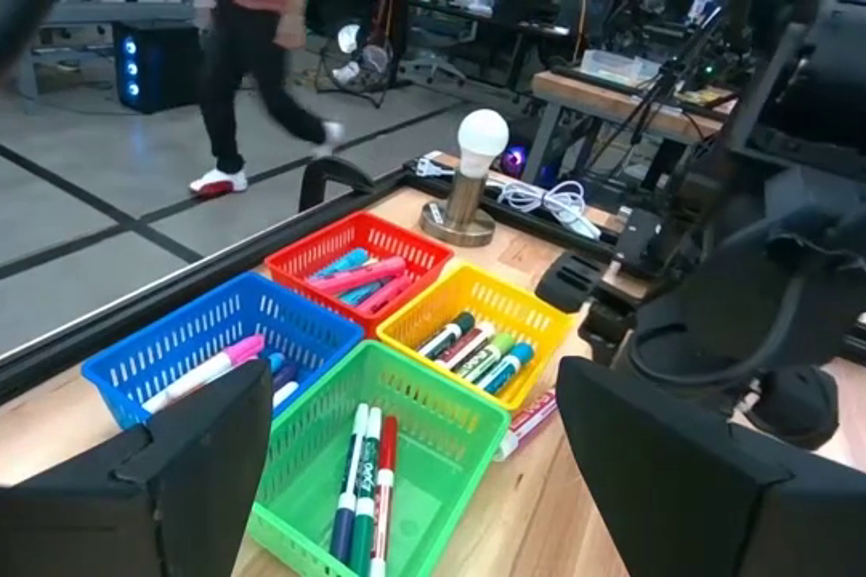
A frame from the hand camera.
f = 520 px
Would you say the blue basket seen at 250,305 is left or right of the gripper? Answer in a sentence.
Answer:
In this image, the blue basket seen at 250,305 sits on the gripper's left.
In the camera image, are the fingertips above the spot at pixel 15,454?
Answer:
Yes.
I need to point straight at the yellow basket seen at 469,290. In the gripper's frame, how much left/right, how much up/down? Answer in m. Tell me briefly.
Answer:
It's 0.079 meters to the right and 0.112 meters down.
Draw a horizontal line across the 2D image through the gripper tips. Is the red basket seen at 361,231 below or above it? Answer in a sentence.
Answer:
In the 2D image, the red basket seen at 361,231 is above the gripper tips.
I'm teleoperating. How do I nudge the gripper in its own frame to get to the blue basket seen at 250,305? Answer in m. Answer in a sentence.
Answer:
Go 0.111 meters to the left, 0.097 meters down and 0.295 meters forward.
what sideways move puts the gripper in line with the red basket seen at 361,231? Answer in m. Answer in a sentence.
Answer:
Lining my fingers up with the red basket seen at 361,231 takes a sideways move of 0.025 meters to the left.
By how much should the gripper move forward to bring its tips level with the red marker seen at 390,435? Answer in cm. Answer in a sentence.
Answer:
The forward distance from the fingertips along the tool axis to the red marker seen at 390,435 is 21.2 centimeters.
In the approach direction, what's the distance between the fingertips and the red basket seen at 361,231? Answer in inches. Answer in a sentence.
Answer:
The approach-axis offset between the TCP and the red basket seen at 361,231 is 17.4 inches.
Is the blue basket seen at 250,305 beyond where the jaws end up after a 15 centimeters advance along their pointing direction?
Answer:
Yes.
